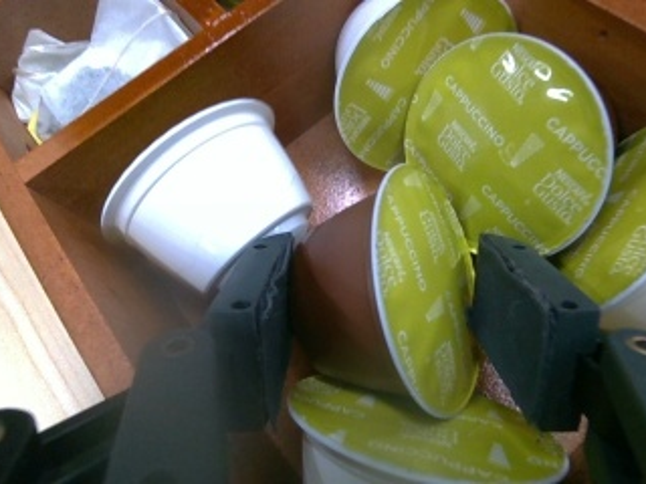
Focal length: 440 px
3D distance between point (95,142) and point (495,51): 93 mm
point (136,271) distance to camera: 126 mm
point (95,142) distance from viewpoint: 104 mm
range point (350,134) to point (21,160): 79 mm
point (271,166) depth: 105 mm
